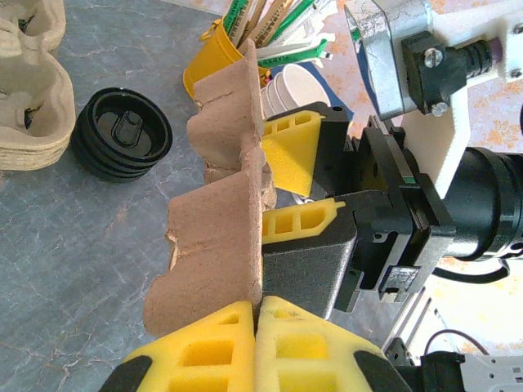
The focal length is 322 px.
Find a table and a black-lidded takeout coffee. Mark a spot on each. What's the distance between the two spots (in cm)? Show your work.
Table: at (74, 245), depth: about 31.4 cm
Black-lidded takeout coffee: at (123, 134), depth: about 33.8 cm
Difference across the image: about 12.0 cm
Depth difference = 33.8 - 31.4 = 2.4 cm
Distance = sqrt(difference across the image^2 + depth difference^2) = sqrt(12.0^2 + 2.4^2) = 12.2 cm
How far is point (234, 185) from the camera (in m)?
0.132
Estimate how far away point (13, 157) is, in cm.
25.4
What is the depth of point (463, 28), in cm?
11.2
